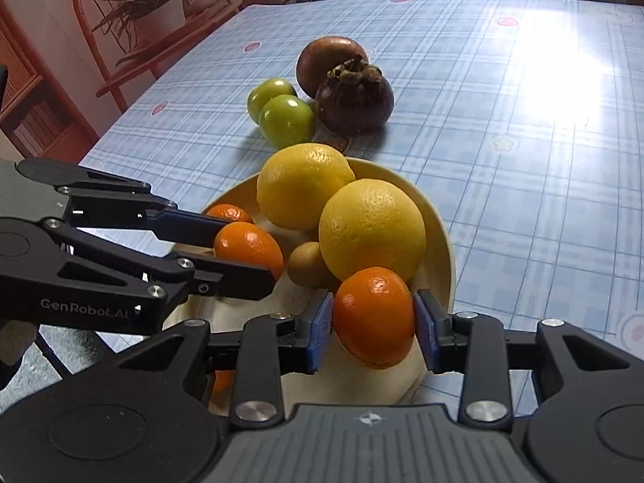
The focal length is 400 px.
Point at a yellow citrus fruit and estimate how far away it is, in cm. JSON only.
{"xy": [295, 183], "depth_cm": 21.9}
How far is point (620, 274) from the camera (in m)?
0.181
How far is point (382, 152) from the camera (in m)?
0.294
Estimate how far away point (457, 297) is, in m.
0.202
